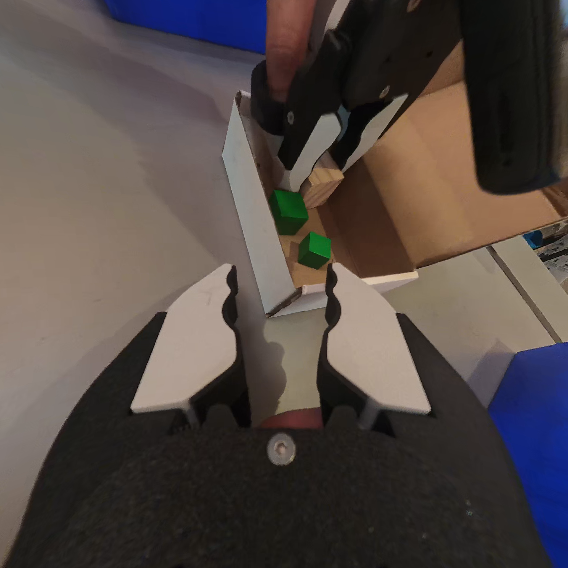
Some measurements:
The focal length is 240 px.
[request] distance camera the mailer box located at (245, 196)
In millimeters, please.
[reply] 171
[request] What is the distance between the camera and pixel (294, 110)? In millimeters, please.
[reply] 121
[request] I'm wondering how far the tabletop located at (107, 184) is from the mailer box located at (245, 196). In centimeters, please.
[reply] 9.1
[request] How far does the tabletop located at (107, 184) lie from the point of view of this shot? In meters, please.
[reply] 0.159
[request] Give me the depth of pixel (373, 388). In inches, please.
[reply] 2.6
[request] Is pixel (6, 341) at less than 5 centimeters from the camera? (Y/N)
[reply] N
